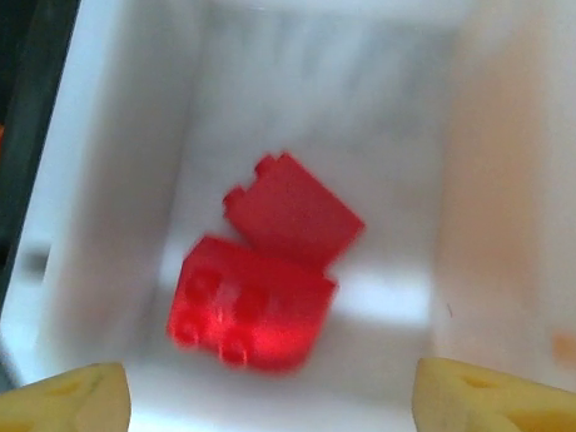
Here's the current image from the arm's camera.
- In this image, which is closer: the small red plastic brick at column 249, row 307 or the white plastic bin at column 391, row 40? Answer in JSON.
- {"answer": "small red plastic brick"}
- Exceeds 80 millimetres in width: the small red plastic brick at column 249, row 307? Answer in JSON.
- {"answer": false}
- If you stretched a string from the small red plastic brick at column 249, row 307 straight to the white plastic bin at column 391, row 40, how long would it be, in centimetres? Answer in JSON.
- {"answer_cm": 11.9}
